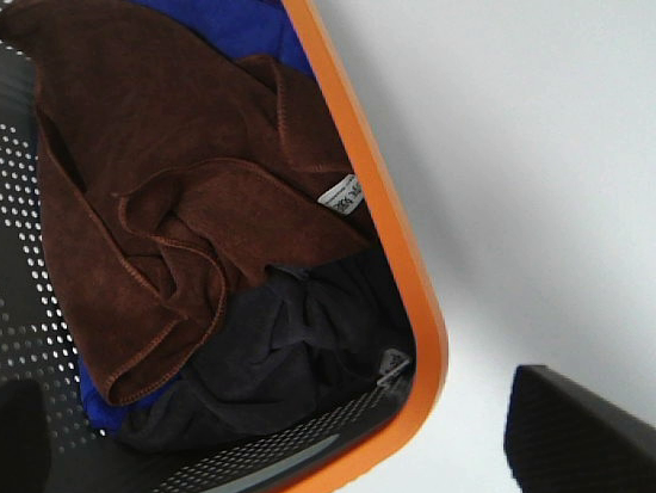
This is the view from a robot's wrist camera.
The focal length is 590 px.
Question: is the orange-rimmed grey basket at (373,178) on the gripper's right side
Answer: Yes.

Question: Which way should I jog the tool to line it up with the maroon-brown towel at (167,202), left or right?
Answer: Left.

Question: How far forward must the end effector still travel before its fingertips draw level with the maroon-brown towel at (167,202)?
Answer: 26.4 centimeters.

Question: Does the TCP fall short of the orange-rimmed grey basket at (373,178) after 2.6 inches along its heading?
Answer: Yes.

